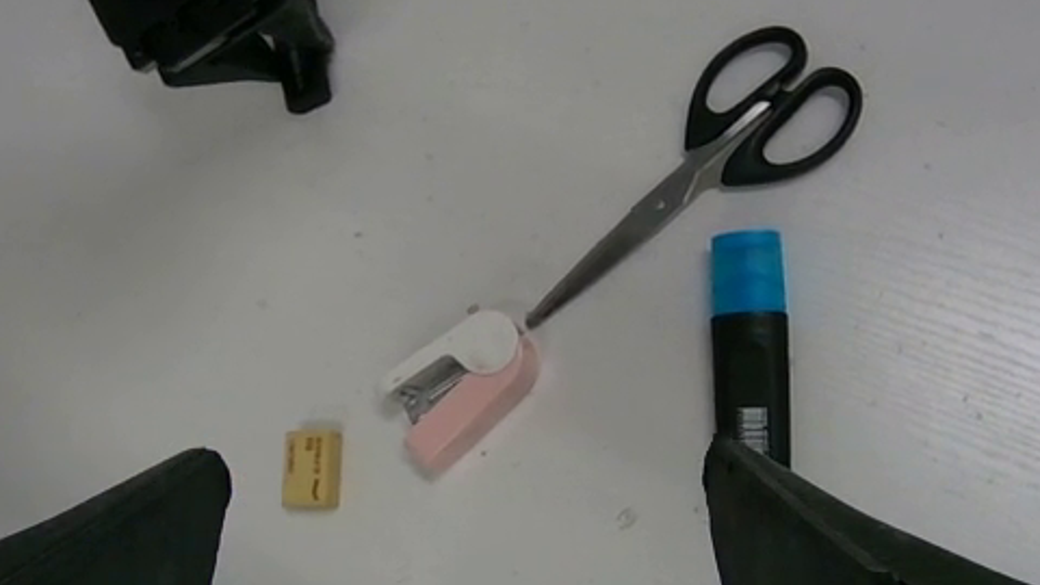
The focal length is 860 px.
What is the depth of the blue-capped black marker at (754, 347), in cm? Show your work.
Actual span ~ 2.6 cm
Edges: (714, 349), (787, 347)
Span in pixels = sqrt((787 - 714)**2 + (349 - 347)**2) = 73 px
Depth = focal length * actual span / span in pixels = 860 * 2.6 / 73 = 30.6 cm
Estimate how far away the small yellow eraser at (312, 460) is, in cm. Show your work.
Actual span ~ 3.3 cm
Edges: (312, 430), (312, 508)
Span in pixels = 508 - 430 = 78 px
Depth = focal length * actual span / span in pixels = 860 * 3.3 / 78 = 36.4 cm
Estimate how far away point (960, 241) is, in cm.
30.5
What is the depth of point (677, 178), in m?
0.343
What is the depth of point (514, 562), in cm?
33.2
